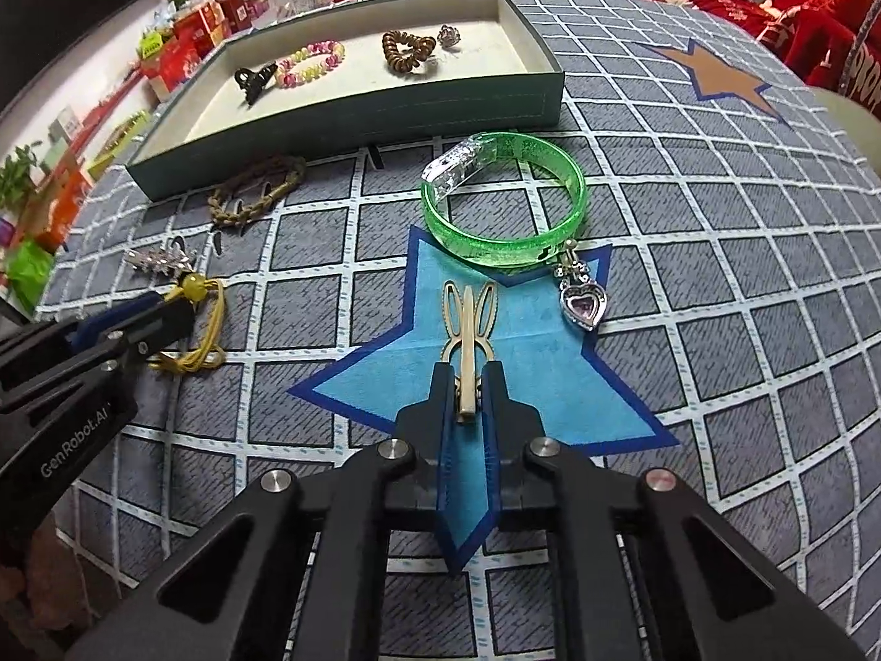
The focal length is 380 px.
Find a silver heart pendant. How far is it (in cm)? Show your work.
Pixel: (582, 302)
Edges: (561, 291), (604, 313)
Size in pixels = sqrt((604 - 561)^2 + (313 - 291)^2) = 48 px
Physical size ≈ 1.8 cm
Depth = focal length * physical size / size in pixels = 380 * 1.8 / 48 = 14.2 cm
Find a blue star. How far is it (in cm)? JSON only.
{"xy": [554, 369], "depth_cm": 13.0}
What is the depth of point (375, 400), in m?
0.128
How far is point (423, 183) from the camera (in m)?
0.164
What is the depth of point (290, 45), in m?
0.299
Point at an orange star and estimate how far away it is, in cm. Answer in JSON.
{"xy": [716, 78], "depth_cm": 24.8}
